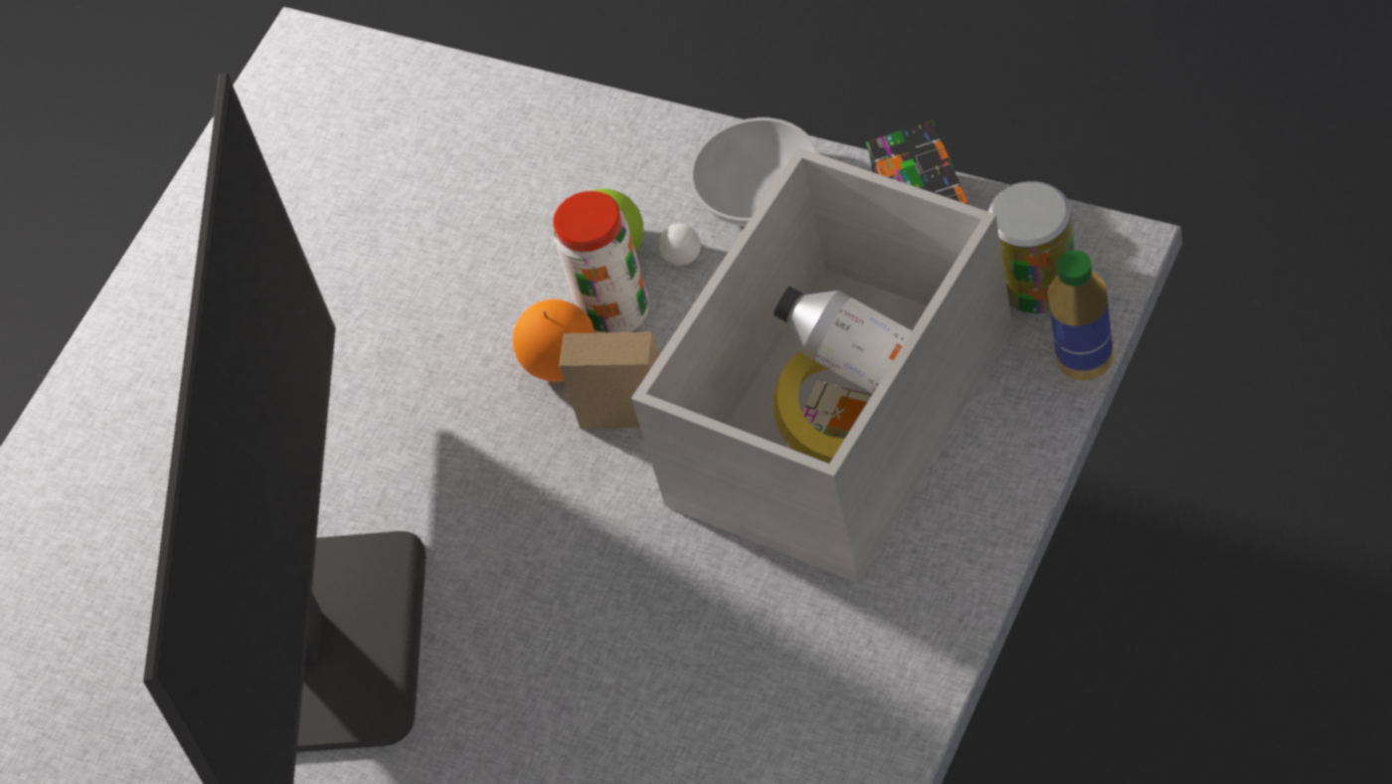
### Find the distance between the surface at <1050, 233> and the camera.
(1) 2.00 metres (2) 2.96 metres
(2) 2.96 metres

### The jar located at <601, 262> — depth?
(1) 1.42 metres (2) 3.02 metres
(2) 3.02 metres

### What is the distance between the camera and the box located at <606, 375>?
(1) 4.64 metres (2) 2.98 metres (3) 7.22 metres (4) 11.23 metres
(2) 2.98 metres

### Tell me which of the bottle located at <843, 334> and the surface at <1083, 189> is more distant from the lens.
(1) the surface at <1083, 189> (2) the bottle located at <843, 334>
(1) the surface at <1083, 189>

